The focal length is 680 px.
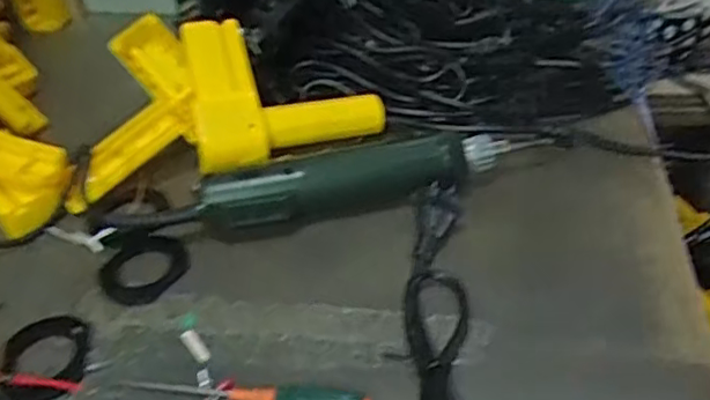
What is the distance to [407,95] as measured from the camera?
563mm

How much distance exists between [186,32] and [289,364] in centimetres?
26.4

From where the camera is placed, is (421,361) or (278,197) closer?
(421,361)

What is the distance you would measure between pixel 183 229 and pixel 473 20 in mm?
322

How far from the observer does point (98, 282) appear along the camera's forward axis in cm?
44.7

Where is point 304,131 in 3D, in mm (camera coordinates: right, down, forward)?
(-39, -53, 522)

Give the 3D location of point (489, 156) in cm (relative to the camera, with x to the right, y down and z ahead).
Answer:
(9.7, -3.1, 48.7)

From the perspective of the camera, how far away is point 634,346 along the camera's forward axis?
38.5 cm

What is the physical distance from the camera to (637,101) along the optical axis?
567mm

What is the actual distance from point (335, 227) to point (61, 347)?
19.0 centimetres

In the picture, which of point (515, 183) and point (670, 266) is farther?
point (515, 183)

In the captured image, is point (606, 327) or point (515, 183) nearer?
point (606, 327)

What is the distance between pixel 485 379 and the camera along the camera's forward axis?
371 mm

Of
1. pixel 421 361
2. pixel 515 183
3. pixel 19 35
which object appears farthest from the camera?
pixel 19 35

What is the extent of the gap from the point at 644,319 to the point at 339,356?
0.590ft

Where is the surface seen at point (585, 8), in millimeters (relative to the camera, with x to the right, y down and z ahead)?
(214, -178, 629)

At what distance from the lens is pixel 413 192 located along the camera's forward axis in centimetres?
47.4

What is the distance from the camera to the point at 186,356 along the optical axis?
39.3cm

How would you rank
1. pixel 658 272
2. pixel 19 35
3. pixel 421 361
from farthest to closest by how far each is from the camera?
pixel 19 35 > pixel 658 272 > pixel 421 361

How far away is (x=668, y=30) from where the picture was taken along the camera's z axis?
1.014m

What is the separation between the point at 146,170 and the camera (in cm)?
51.7

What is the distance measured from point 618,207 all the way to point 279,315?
24.7 cm

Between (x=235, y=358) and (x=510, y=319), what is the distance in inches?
6.40
